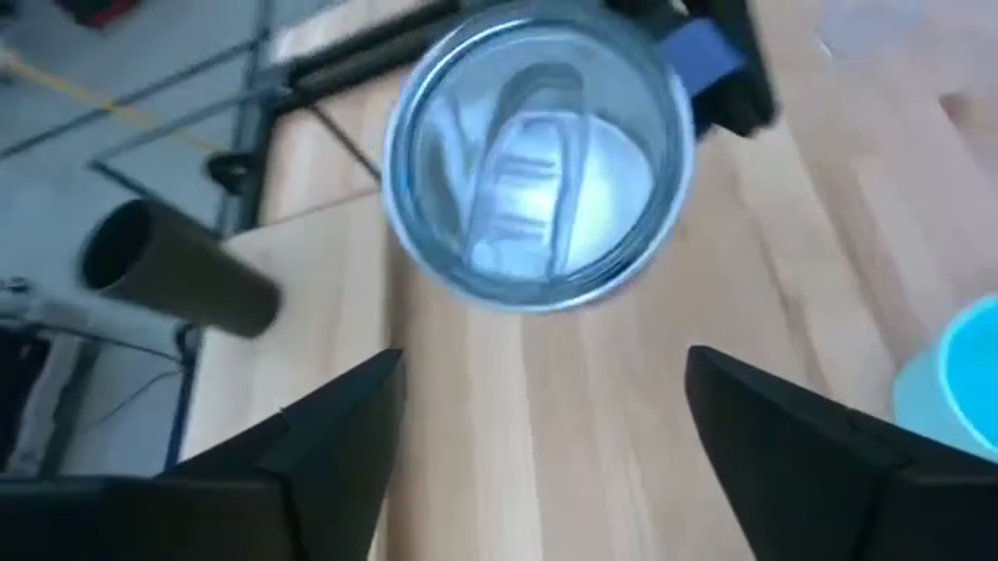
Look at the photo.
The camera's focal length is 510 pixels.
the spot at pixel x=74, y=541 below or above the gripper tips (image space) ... Below.
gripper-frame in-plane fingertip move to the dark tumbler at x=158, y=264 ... 0.245 metres left, then 0.047 metres down.
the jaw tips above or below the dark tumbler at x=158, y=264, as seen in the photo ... Below.
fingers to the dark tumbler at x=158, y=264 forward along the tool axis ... 0.227 metres.
